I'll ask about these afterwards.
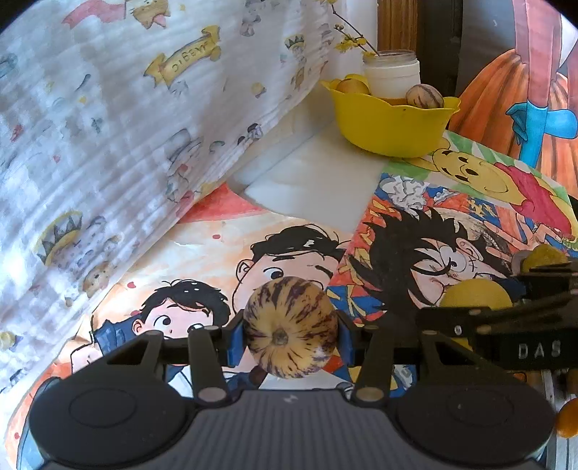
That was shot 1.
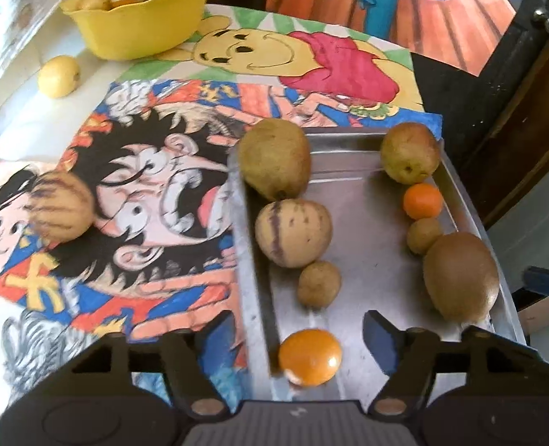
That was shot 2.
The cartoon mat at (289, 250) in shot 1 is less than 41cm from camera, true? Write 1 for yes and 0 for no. 1
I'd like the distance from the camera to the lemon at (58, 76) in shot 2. 26.8cm
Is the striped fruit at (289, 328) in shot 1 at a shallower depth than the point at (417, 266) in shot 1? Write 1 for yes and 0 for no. 1
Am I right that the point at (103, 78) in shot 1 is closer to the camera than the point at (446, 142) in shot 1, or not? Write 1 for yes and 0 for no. 1
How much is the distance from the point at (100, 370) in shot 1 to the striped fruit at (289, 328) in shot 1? 7.9cm
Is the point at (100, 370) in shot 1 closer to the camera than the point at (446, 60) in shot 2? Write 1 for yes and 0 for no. 1
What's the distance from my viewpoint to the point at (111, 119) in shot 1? 11.9cm
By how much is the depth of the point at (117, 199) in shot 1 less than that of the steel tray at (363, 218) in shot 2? 9.5cm
